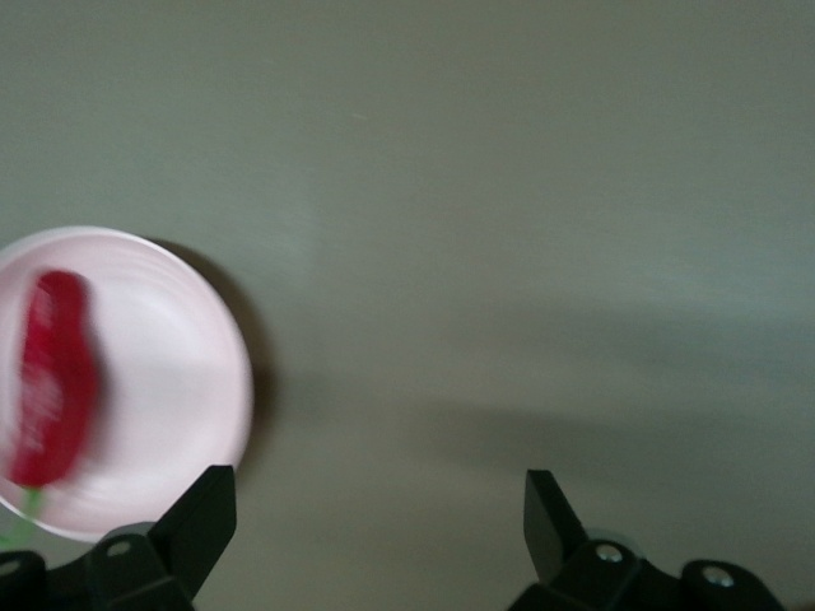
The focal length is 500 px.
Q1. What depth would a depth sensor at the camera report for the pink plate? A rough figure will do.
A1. Its depth is about 32 centimeters.

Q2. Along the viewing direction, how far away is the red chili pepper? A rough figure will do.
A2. It's about 29 centimeters away.

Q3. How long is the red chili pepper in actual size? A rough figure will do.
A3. Maybe 13 centimeters.

